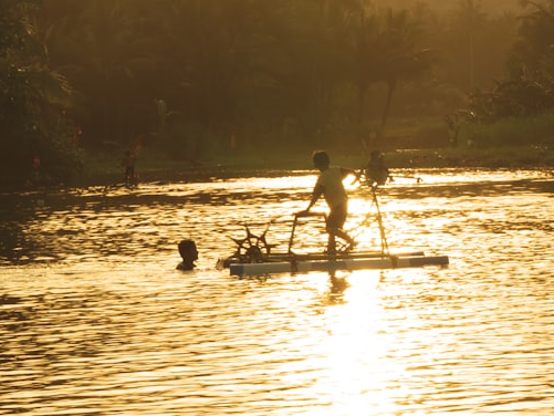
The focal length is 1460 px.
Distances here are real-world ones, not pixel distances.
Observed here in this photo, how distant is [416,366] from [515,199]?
3091 centimetres

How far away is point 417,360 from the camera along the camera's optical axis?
16.2 m

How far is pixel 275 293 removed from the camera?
76.0 feet

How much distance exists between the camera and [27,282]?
2579 centimetres

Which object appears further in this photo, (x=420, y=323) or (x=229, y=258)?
(x=229, y=258)

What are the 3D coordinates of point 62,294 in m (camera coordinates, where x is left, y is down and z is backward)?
(3.45, 1.40, -23.78)

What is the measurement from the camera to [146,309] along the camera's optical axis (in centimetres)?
2150

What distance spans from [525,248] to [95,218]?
633 inches

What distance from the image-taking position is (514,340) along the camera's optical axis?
17457 millimetres

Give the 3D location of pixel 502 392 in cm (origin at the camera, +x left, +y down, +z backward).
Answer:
(-218, 178, -1408)

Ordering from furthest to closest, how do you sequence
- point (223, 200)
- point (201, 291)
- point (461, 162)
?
1. point (461, 162)
2. point (223, 200)
3. point (201, 291)

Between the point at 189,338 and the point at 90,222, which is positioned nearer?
the point at 189,338

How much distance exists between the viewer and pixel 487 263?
27027mm

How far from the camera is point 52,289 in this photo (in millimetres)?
24623

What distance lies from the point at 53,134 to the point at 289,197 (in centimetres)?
1640

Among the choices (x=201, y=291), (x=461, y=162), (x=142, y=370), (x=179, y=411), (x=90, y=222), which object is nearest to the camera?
(x=179, y=411)

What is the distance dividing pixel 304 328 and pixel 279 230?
1758 centimetres

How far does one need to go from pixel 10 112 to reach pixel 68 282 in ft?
113

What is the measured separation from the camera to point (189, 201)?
4969 centimetres

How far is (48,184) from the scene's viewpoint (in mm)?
63893

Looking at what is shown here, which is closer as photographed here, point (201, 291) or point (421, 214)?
point (201, 291)

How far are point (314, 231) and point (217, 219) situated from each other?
14.8 feet

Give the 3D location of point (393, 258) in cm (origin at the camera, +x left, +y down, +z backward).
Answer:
(-205, 89, -2580)
